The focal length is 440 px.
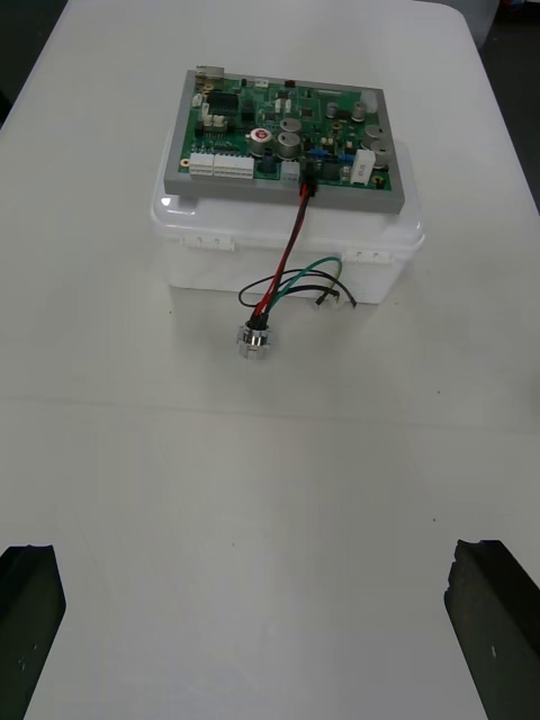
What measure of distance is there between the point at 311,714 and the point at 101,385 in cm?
31.3

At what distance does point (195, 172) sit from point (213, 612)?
34.2 cm

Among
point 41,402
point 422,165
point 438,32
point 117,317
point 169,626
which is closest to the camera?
point 169,626

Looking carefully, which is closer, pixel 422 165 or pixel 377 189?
pixel 377 189

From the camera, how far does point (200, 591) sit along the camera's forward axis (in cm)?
34.1

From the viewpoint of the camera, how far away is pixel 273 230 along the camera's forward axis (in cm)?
37.5

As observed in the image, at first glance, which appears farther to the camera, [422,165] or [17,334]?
[422,165]

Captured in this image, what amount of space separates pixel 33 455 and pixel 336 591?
0.914 ft

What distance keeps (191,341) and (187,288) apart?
6.7 centimetres

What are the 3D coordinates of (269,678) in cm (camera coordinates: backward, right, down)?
(-31.7, 0.2, 23.4)

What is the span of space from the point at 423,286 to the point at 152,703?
18.35 inches

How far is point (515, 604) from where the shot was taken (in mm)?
83

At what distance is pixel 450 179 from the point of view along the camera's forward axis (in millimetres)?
611

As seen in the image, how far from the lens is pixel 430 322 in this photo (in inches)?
19.16

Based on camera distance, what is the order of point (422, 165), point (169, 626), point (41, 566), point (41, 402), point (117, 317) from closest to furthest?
point (41, 566)
point (169, 626)
point (41, 402)
point (117, 317)
point (422, 165)

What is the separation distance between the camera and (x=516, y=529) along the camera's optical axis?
1.263 feet

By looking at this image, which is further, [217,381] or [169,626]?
[217,381]

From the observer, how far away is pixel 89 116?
1.981ft

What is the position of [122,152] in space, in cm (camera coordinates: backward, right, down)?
(-57.5, -18.9, -27.0)

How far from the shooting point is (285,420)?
41.6 centimetres

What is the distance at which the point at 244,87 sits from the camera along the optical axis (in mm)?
417

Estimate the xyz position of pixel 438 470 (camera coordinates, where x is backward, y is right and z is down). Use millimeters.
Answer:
(-405, 158, 104)

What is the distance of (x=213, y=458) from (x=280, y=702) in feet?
0.610
